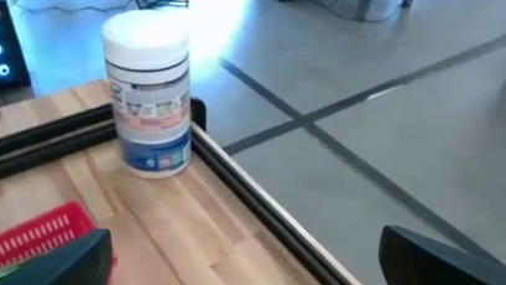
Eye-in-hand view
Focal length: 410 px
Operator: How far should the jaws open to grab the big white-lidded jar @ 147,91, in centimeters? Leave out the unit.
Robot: 9.9
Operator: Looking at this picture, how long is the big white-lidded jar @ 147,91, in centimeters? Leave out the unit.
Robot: 22.5
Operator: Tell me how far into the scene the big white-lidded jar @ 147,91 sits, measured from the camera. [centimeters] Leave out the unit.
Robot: 49.0
